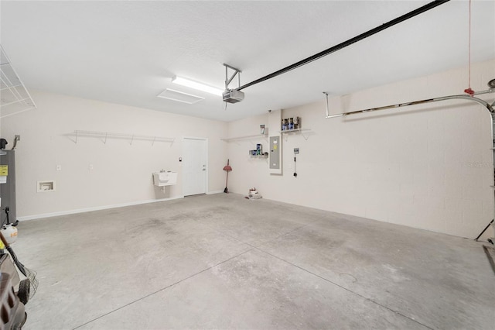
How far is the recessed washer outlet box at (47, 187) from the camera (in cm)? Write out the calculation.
Endpoints: (37, 186), (54, 186)
Real size ≈ 38.4 cm
Size in pixels = 54 - 37 = 17 px
Focal length ≈ 190 px
Distance from the camera = focal length × real size / size in pixels = 190 × 38.4 / 17 = 429.2 cm
